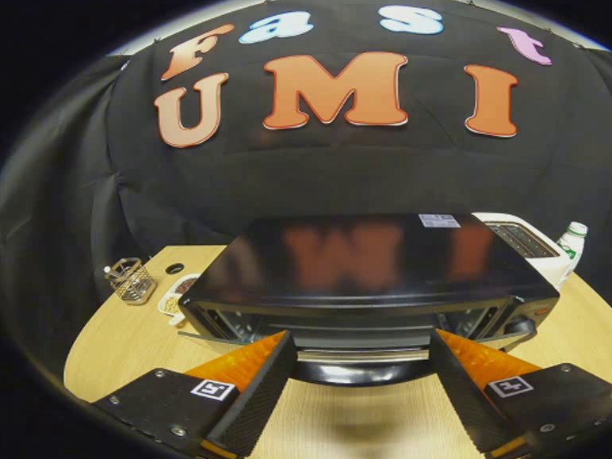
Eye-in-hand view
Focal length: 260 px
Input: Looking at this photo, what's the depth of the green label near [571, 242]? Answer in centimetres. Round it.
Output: 28 centimetres
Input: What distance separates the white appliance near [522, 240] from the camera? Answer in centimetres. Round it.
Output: 33 centimetres
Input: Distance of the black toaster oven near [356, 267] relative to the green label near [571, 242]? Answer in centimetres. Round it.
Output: 42 centimetres
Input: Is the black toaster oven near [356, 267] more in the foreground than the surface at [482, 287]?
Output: no
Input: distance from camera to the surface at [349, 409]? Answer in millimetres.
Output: 249 millimetres
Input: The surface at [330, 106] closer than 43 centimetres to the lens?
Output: no
